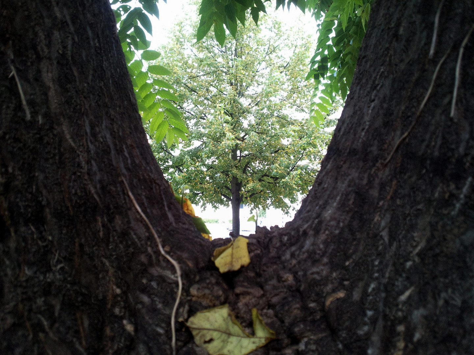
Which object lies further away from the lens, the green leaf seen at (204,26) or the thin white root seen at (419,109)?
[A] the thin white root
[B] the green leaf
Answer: [B] the green leaf
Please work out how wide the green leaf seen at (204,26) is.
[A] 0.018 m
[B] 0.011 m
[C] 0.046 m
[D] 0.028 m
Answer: [D] 0.028 m
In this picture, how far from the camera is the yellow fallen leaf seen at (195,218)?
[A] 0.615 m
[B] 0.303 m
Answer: [A] 0.615 m
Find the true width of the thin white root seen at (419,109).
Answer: 0.005 m
